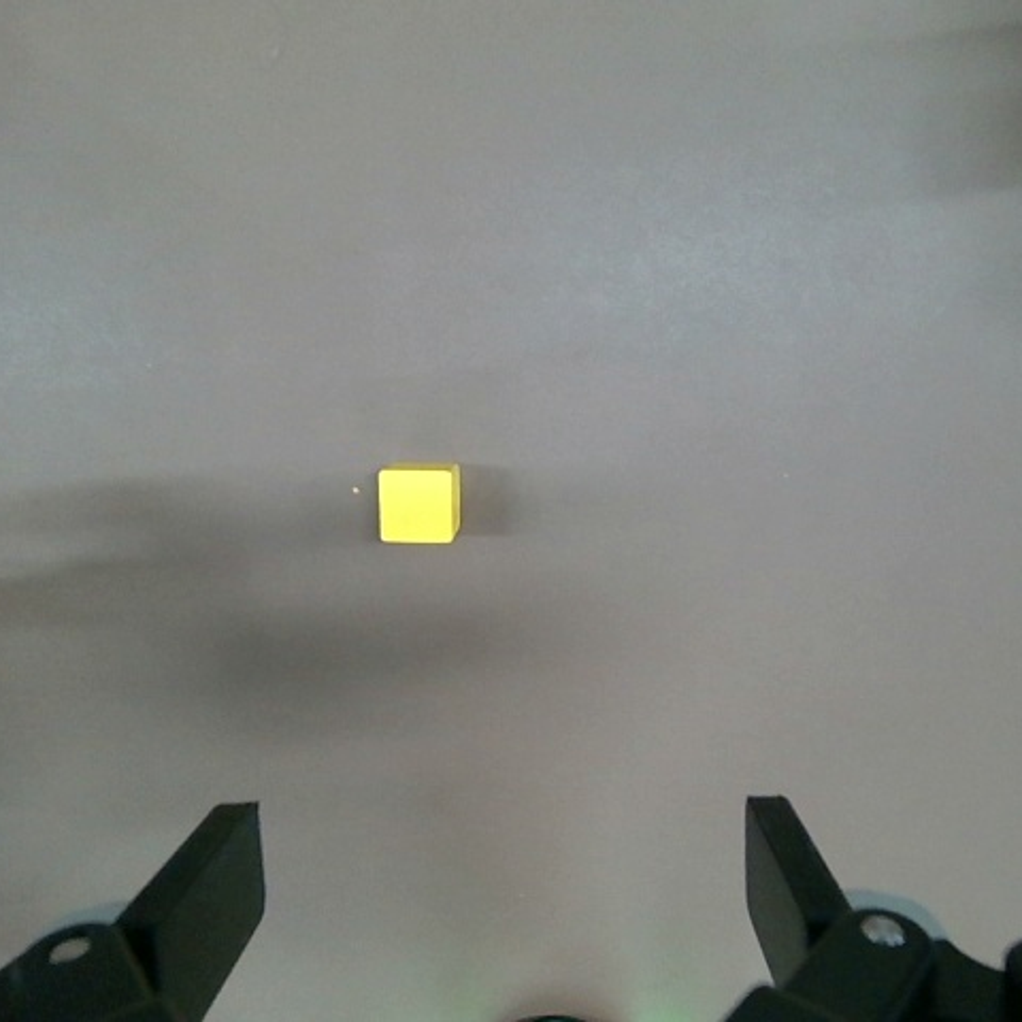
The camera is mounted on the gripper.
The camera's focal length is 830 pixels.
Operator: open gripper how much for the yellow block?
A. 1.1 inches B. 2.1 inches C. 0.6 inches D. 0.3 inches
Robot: B
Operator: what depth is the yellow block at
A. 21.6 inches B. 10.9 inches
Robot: A
